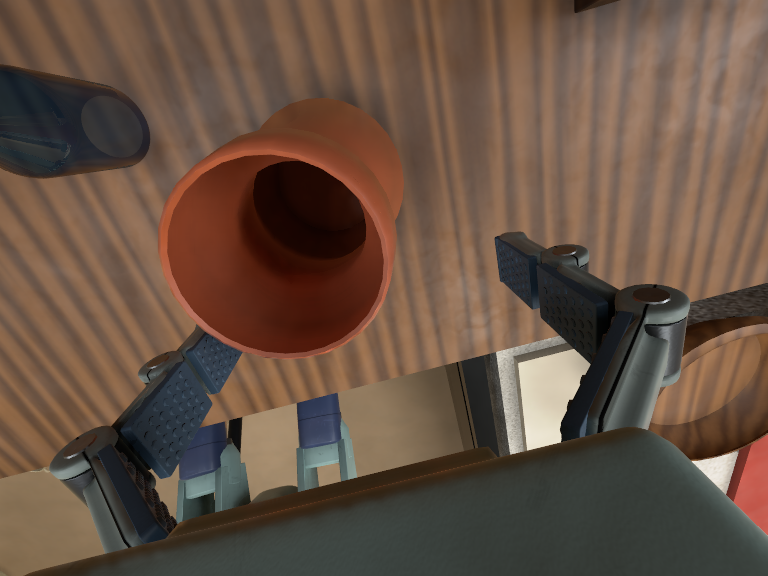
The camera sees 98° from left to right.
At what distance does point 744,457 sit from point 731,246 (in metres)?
0.486

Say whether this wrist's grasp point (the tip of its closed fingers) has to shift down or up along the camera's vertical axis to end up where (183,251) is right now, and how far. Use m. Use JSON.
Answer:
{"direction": "up", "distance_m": 0.018}

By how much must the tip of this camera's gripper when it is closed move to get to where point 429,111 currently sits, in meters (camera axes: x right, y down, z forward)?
(0.055, -0.176, 0.155)

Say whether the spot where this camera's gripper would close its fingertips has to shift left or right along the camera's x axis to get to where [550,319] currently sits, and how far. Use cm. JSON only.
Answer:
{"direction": "right", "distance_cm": 7.3}

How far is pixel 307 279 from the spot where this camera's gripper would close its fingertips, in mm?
44

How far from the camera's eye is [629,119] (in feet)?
1.119

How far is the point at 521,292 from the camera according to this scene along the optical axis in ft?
0.477

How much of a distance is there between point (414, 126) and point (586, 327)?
0.287m

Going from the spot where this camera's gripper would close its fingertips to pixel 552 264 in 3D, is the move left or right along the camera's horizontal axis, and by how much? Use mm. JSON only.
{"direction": "right", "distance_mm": 73}

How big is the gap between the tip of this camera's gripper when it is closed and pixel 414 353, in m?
0.290

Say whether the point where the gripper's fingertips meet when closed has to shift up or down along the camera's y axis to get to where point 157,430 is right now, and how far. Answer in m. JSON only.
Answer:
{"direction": "down", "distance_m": 0.043}

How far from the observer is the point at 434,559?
0.035 m

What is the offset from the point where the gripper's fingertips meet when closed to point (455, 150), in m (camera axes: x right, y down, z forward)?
(0.084, -0.145, 0.171)

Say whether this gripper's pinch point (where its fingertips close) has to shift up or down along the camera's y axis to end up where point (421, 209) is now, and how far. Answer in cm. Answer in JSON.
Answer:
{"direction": "up", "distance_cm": 9.0}

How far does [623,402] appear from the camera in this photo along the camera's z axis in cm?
7.2

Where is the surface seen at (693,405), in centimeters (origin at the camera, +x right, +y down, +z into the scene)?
(51.9, 19.7, 55.9)

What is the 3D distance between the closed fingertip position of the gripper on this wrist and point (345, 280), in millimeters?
13

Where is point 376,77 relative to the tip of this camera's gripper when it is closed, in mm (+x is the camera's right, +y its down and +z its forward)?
(3, -200, 140)

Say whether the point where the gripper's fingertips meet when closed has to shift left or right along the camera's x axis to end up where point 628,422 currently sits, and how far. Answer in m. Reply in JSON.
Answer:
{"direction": "right", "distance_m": 0.061}

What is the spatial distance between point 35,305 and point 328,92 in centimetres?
40.3
